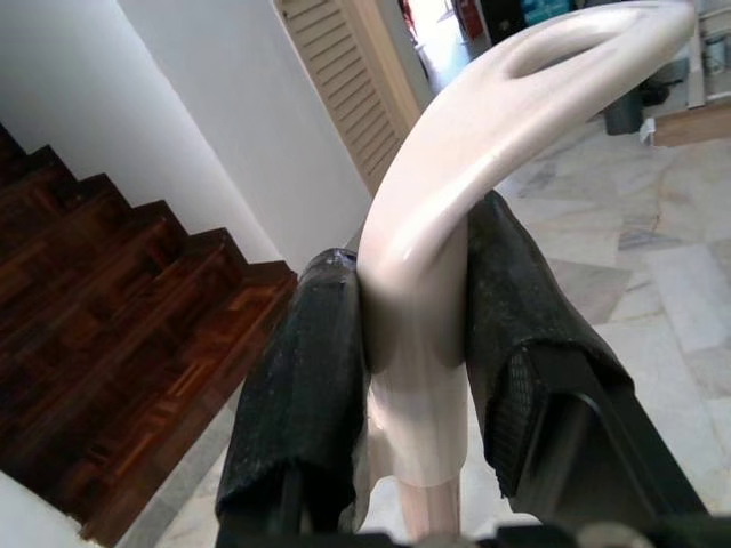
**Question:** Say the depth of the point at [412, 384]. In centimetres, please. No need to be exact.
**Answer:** ~9 centimetres

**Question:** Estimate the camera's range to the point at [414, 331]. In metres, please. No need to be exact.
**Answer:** ~0.08 metres

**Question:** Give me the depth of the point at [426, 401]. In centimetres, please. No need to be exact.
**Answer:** ~9 centimetres

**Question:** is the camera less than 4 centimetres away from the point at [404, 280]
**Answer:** No

